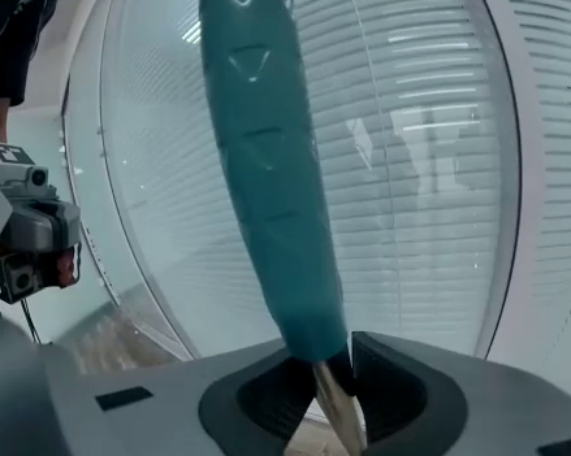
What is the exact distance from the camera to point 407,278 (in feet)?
0.78

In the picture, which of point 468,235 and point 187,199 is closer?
point 468,235

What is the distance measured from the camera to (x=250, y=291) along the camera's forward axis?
42.2 cm

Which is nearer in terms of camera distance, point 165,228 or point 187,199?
point 187,199

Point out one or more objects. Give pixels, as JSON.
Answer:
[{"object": "teal grip", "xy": [268, 159]}]

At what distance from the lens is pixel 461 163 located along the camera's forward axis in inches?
6.44

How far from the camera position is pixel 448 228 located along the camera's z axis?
19.1 cm

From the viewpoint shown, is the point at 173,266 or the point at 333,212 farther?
the point at 173,266

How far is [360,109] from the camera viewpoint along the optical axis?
20.8cm

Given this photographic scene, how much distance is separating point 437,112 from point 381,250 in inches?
7.57

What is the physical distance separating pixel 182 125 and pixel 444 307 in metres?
0.57

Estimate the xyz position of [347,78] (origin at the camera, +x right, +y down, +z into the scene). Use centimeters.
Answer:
(6.8, -18.8, 20.2)

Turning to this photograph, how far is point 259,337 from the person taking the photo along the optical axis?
0.48m

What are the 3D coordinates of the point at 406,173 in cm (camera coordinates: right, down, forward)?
(14.4, -6.9, 20.4)

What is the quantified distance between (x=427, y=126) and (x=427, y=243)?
14.9 cm

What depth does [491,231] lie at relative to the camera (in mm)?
159

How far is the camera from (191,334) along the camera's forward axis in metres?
0.71

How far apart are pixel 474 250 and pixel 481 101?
18.6 centimetres
